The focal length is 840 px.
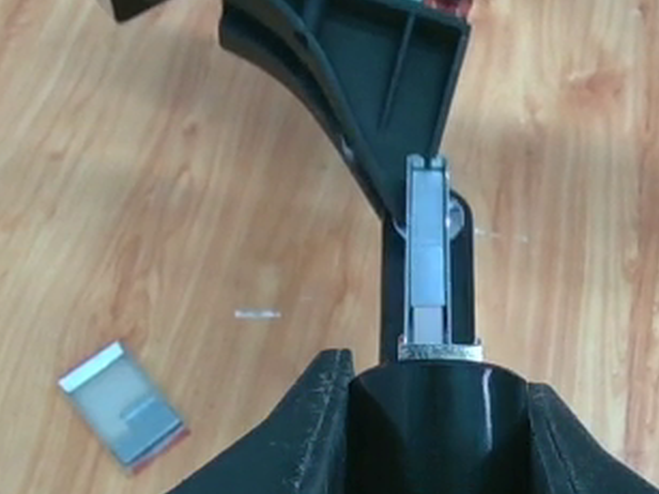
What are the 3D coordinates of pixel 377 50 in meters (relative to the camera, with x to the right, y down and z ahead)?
(0.020, -0.078, 0.338)

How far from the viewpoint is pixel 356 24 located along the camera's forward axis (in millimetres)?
339

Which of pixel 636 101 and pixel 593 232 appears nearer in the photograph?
pixel 593 232

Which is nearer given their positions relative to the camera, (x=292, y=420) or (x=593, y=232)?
(x=292, y=420)

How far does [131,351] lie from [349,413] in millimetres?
388

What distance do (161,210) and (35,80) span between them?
0.129 meters

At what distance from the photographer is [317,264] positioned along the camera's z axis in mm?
517

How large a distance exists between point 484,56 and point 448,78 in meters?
0.265

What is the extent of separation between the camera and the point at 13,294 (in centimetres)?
51.1

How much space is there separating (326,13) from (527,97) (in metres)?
0.272

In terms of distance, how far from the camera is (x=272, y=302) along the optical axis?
50.6 centimetres

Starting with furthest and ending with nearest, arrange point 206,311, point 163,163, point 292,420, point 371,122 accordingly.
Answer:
point 163,163 → point 206,311 → point 371,122 → point 292,420

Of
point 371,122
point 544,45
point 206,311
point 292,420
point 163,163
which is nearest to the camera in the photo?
point 292,420

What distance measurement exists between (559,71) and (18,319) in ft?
1.259

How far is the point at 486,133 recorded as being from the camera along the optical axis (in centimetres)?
55.7

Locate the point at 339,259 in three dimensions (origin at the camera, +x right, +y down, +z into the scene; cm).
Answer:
(0.7, 0.8, 51.8)

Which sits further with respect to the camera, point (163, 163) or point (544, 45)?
point (544, 45)

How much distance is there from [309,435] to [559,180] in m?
0.468

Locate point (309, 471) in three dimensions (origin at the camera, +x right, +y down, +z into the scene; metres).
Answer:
(-0.002, 0.025, 0.094)

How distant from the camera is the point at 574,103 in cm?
56.8

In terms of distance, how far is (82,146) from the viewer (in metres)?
0.555

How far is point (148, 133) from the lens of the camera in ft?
1.834

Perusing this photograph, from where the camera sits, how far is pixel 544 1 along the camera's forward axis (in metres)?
0.608
